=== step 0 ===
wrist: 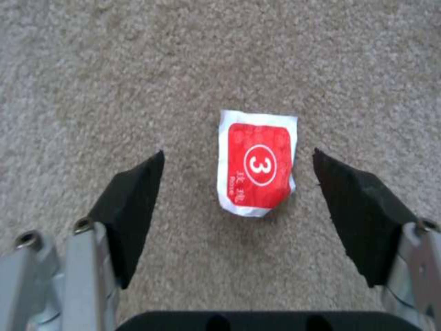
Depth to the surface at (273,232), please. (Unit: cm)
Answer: Its depth is about 14.3 cm.
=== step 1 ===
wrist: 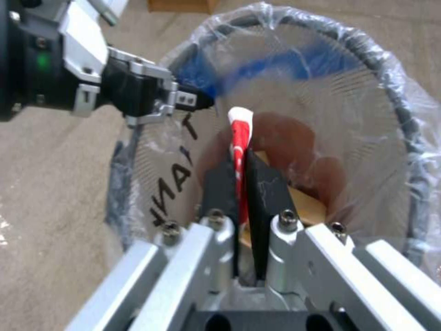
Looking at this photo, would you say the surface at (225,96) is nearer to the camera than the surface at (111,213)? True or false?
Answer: False.
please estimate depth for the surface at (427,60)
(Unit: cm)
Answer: It's 83.7 cm away.
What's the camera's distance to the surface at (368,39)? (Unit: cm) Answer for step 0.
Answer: Its depth is about 14.6 cm.
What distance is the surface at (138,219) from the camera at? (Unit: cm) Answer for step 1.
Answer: Somewhere near 20.7 cm.
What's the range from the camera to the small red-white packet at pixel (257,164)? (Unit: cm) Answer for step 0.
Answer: I'd say 13.3 cm.
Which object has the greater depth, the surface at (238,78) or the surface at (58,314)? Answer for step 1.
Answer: The surface at (58,314) is farther.
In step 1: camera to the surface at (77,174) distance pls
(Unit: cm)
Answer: 72.2 cm.
